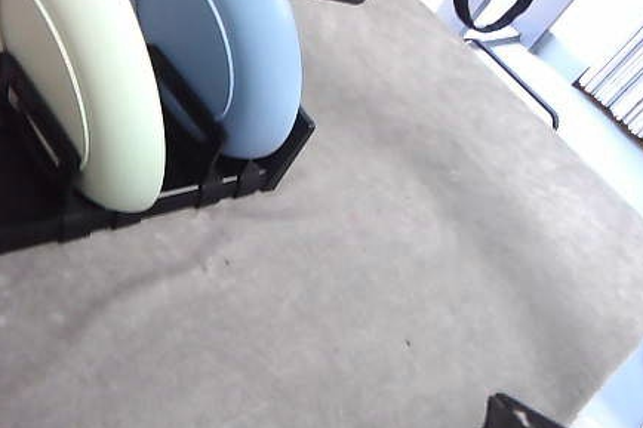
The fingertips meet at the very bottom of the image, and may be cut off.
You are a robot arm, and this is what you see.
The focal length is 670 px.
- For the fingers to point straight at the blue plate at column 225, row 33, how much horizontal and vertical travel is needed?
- 0.7 cm left, 5.6 cm up
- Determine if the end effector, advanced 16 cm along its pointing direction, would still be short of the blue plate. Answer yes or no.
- yes
